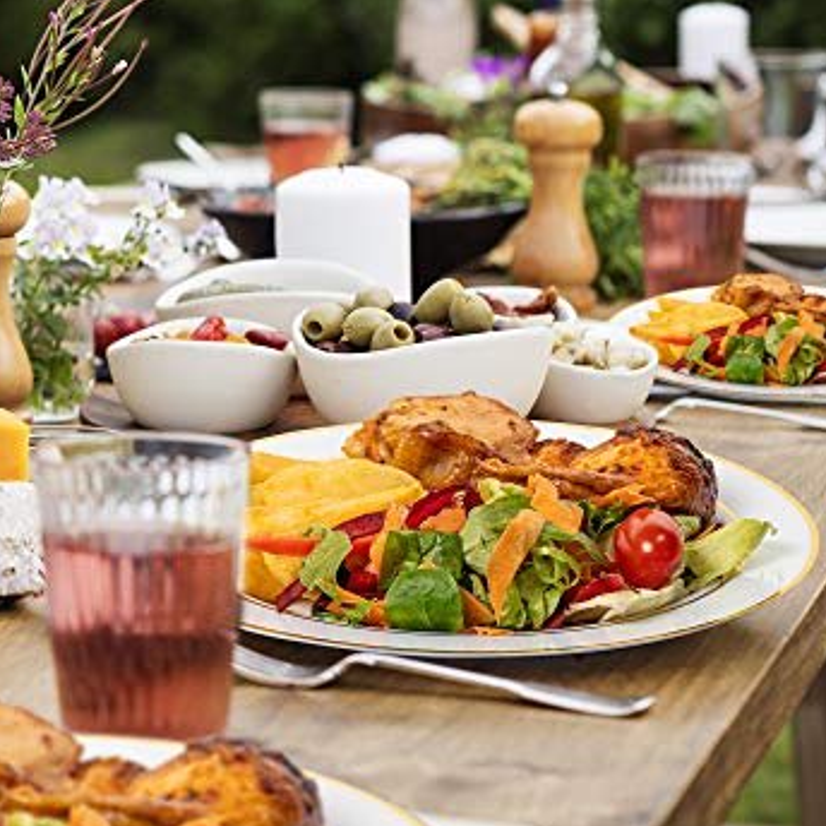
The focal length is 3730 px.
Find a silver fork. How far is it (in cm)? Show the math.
Location: (431, 671)
Edges: (234, 661), (651, 704)
Apparent span = sqrt((651 - 234)^2 + (704 - 661)^2) = 419 px
Physical span ≈ 18.1 cm
Depth = focal length * physical span / apparent span = 3730 * 18.1 / 419 = 161.1 cm
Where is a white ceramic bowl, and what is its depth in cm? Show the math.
Location: (426, 370)
Edges: (303, 380), (548, 358)
Apparent span = sqrt((548 - 303)^2 + (380 - 358)^2) = 246 px
Physical span ≈ 13.5 cm
Depth = focal length * physical span / apparent span = 3730 * 13.5 / 246 = 204.7 cm
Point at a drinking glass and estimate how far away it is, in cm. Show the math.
Location: (142, 579)
Edges: (138, 433), (145, 733)
Apparent span = sqrt((145 - 138)^2 + (733 - 433)^2) = 300 px
Physical span ≈ 11.9 cm
Depth = focal length * physical span / apparent span = 3730 * 11.9 / 300 = 148.0 cm
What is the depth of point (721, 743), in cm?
155.0
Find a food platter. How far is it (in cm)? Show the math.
Location: (570, 639)
Edges: (243, 596), (815, 558)
Apparent span = sqrt((815 - 243)^2 + (596 - 558)^2) = 573 px
Physical span ≈ 26.0 cm
Depth = focal length * physical span / apparent span = 3730 * 26.0 / 573 = 169.2 cm
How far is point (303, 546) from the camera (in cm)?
168.4
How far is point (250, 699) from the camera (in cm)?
158.9
